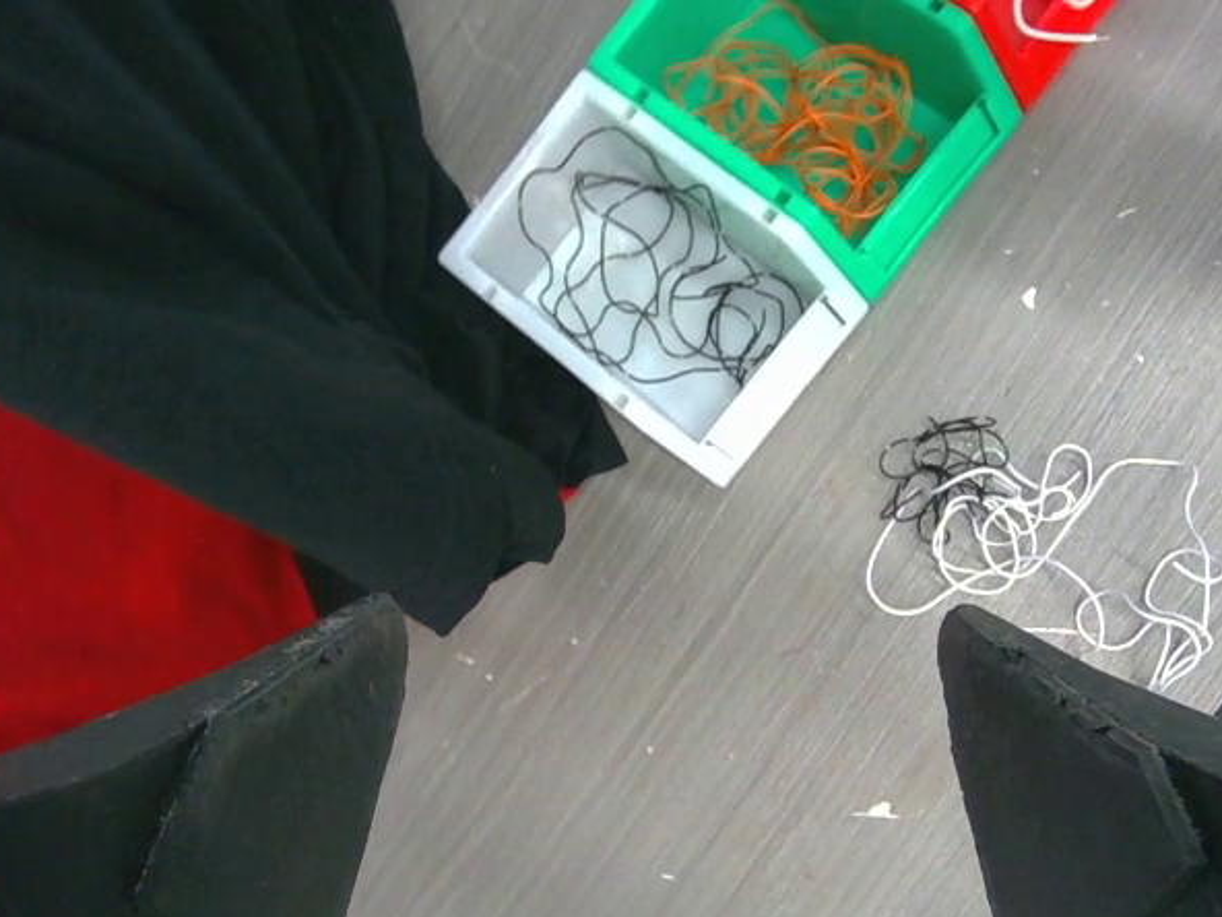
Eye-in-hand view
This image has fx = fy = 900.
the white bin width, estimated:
4.7 inches
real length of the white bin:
7.2 inches
